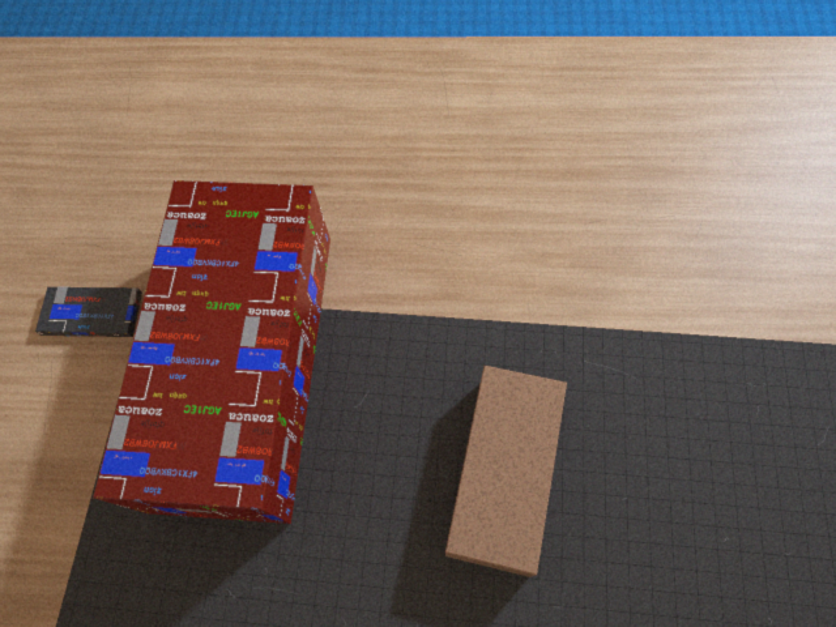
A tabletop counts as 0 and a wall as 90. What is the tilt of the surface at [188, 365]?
~0 deg

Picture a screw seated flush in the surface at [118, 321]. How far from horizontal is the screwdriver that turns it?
~90 deg

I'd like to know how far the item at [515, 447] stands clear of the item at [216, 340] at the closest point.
~11.5 cm

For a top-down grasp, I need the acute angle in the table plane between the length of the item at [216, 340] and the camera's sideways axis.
~86 deg

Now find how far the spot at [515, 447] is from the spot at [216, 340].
~22.0 cm

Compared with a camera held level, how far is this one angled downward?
~67 deg

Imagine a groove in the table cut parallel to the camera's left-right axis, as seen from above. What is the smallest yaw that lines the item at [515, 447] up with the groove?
~77 deg

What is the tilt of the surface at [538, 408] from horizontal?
~0 deg

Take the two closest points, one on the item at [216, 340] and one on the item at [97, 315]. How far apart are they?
~4.5 cm

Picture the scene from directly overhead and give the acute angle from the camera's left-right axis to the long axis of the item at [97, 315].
~2 deg

